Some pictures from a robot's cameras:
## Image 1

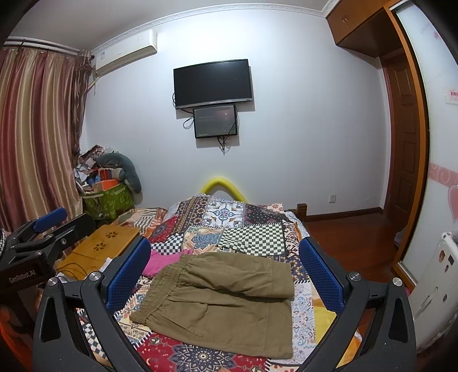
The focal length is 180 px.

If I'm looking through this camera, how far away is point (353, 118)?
142 cm.

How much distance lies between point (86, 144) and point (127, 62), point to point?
116 cm.

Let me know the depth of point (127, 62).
144 cm.

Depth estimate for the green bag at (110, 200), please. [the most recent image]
148 cm.

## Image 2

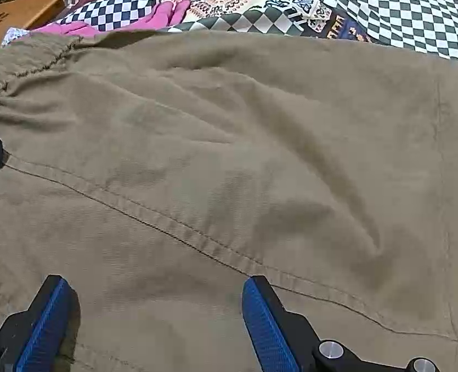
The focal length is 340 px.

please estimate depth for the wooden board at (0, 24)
59 cm.

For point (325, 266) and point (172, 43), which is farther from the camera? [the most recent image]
Point (172, 43).

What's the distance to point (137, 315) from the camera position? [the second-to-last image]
31 cm.

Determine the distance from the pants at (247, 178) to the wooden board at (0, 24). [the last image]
78 cm.

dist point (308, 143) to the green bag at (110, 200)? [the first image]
203 cm.

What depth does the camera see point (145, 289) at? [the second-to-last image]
43 cm.

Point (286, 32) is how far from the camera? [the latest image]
30 cm.

